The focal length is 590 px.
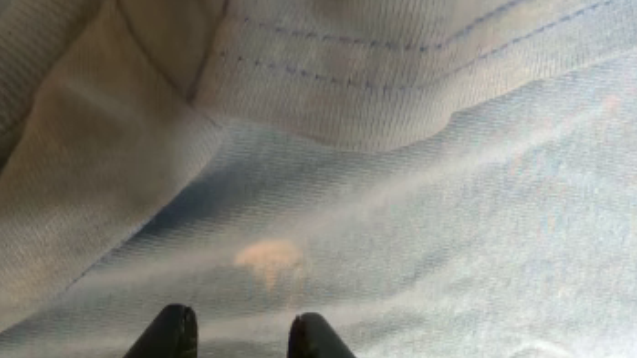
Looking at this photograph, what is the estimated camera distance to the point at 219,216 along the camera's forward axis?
128 millimetres

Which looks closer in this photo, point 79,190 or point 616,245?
point 79,190

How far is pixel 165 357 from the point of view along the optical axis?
0.074 metres

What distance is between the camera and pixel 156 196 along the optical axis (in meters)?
0.112

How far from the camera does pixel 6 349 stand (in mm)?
137

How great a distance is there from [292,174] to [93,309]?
5.7 cm

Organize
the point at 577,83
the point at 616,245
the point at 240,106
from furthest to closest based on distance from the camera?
the point at 616,245
the point at 577,83
the point at 240,106

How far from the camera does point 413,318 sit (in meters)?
0.151

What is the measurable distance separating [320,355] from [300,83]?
4.2cm

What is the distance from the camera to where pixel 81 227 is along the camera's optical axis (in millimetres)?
110

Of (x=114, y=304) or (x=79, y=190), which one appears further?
(x=114, y=304)

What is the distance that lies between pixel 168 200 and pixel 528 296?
0.090 meters

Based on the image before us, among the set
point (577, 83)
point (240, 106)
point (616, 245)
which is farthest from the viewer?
point (616, 245)

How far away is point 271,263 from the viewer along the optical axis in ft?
0.454

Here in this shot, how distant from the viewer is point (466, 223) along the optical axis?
0.141 m

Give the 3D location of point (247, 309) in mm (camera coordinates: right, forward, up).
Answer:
(-17, 143, -31)

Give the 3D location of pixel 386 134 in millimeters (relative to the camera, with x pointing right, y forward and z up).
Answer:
(11, 100, 8)

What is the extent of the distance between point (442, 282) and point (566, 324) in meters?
0.034

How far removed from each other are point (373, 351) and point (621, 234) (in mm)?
64

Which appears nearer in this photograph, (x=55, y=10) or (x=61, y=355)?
(x=55, y=10)

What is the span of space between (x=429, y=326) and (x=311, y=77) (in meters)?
0.082

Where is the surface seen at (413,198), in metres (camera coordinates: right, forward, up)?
(0.020, 0.135, -0.004)

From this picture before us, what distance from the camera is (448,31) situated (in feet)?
0.310
